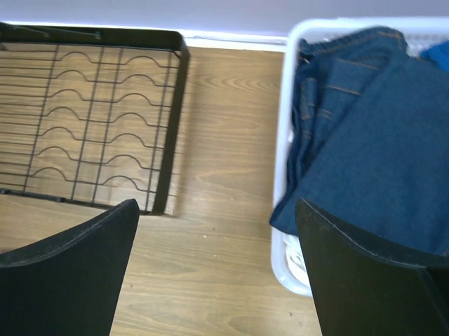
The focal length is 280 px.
To line up with the white tub near column 281, row 176, the gripper should sidestep right.
Judged by distance to the camera, the white tub near column 281, row 176 versus the rack near column 91, row 127 is closer.
On the horizontal axis of the image, the rack near column 91, row 127 is positioned relative to the gripper on the left.
